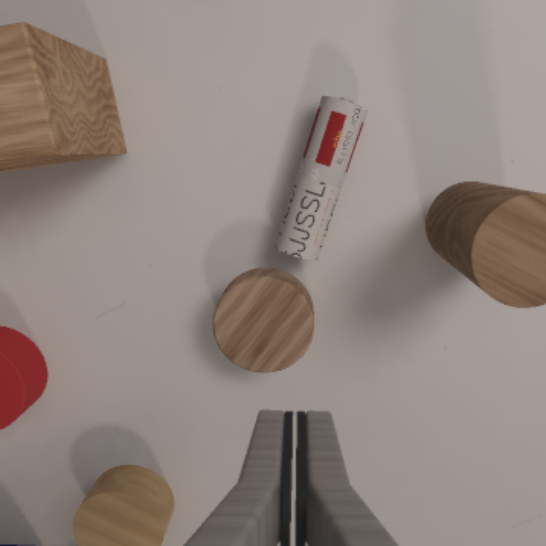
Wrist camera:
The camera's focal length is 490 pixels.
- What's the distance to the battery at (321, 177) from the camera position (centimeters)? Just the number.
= 20.8
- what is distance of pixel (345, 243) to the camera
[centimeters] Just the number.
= 23.5
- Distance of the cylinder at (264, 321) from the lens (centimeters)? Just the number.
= 22.7
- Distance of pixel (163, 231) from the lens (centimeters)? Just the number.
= 24.0
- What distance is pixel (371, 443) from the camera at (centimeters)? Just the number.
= 26.1
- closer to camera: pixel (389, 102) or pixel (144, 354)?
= pixel (389, 102)
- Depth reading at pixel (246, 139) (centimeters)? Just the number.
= 22.7
